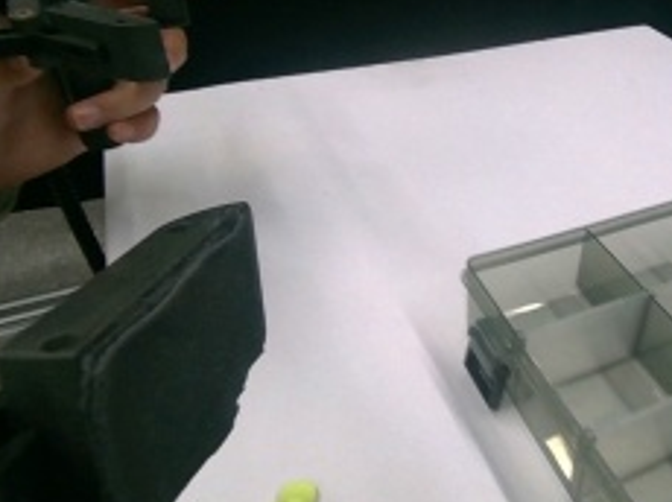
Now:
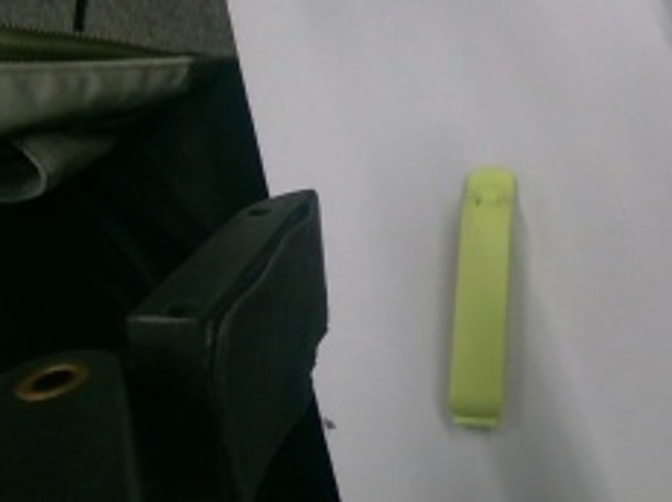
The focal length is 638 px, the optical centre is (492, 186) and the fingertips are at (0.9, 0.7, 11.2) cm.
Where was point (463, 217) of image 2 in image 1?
out of view
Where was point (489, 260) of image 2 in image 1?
out of view
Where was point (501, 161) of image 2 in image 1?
[307, 478]
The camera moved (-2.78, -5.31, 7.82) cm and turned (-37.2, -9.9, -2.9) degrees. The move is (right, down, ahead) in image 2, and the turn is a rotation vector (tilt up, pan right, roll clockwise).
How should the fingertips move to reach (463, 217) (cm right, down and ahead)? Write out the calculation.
In image 1: out of view, so can't triangulate
Depth ≈ 16.7 cm
Right of the camera = (x − centre x) × depth ÷ focal length = (463 − 492) × 16.7 ÷ 638 = -0.8 cm
Down from the camera = (y − centre y) × depth ÷ focal length = (217 − 186) × 16.7 ÷ 638 = 0.8 cm
Offset = (right, down, depth) − fingertips = (-0.8, 0.8, 16.7) − (0.9, 0.7, 11.2) = (-1.7, 0.1, 5.5) cm
Between the fingers? no
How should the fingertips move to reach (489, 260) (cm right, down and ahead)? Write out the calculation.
In image 1: out of view, so can't triangulate
Depth ≈ 16.2 cm
Right of the camera = (x − centre x) × depth ÷ focal length = (489 − 492) × 16.2 ÷ 638 = -0.1 cm
Down from the camera = (y − centre y) × depth ÷ focal length = (260 − 186) × 16.2 ÷ 638 = 1.9 cm
Offset = (right, down, depth) − fingertips = (-0.1, 1.9, 16.2) − (0.9, 0.7, 11.2) = (-1.0, 1.2, 5.0) cm
Between the fingers? no
